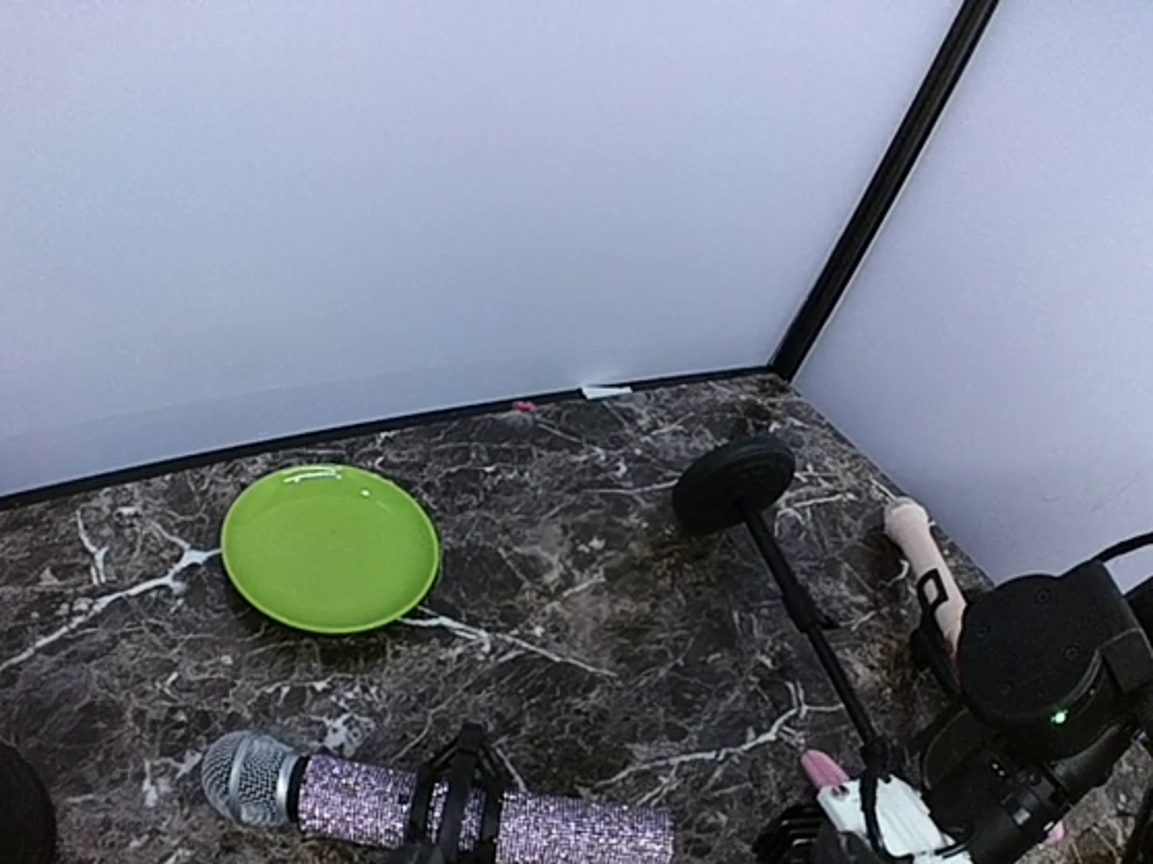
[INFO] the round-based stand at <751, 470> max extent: 11 cm
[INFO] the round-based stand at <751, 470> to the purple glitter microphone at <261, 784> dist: 42 cm
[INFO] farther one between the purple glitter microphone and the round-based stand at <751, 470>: The round-based stand
